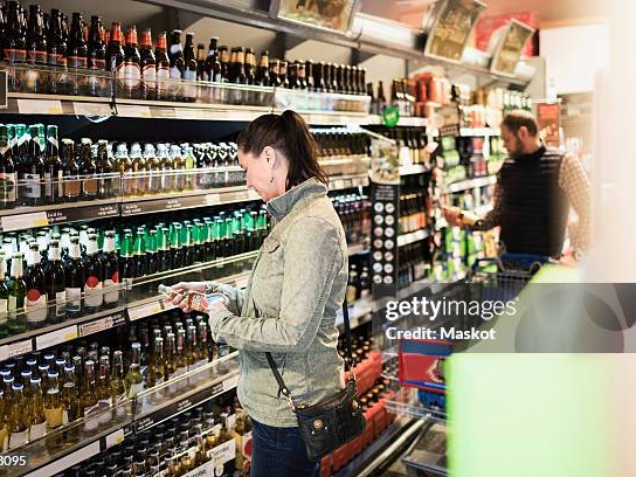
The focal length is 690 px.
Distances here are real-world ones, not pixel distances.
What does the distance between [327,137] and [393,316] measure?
153 centimetres

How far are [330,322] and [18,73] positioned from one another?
136cm

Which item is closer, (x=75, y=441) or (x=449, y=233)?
(x=75, y=441)

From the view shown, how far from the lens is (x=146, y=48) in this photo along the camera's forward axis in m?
3.08

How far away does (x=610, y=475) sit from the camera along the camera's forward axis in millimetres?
2285

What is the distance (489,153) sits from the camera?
7.22m

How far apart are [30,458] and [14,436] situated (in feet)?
0.41

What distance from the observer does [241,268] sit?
3.58 m

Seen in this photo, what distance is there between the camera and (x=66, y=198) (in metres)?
2.59

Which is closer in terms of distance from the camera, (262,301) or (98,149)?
(262,301)

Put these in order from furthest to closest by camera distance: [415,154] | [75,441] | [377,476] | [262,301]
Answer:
1. [415,154]
2. [377,476]
3. [75,441]
4. [262,301]

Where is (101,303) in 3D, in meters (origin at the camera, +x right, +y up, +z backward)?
(-0.89, -0.27, -2.82)

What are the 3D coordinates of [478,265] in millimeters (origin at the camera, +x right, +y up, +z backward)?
(1153, -197, -4975)

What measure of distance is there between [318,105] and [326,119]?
0.10 m

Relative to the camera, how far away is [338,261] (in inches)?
79.6

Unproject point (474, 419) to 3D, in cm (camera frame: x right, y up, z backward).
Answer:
(66, -76, -291)

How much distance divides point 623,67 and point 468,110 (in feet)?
13.5

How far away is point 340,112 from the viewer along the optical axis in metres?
4.25

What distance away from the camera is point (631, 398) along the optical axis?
2.20 m

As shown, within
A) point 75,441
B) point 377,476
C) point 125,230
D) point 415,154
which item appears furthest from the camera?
point 415,154

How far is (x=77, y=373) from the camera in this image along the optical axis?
2862 mm

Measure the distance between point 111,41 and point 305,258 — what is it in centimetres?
160

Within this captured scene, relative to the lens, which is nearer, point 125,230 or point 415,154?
point 125,230
